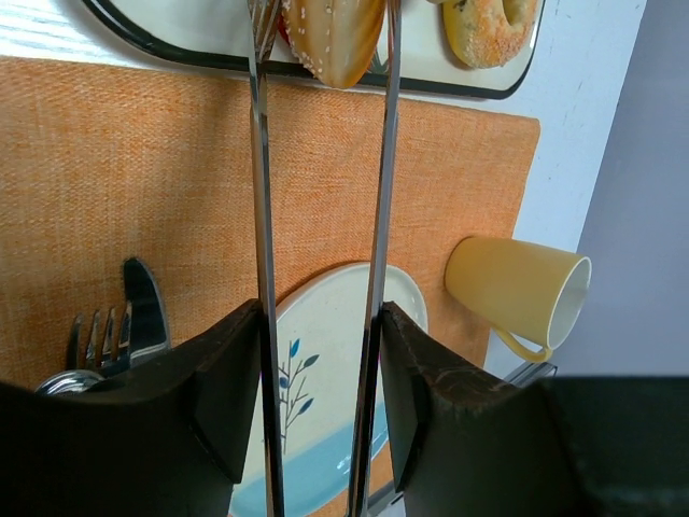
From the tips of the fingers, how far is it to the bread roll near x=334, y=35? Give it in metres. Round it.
0.11 m
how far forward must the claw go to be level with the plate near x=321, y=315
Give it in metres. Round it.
0.07 m
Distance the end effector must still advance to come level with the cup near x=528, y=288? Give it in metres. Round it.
0.11 m
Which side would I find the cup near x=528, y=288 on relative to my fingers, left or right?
right
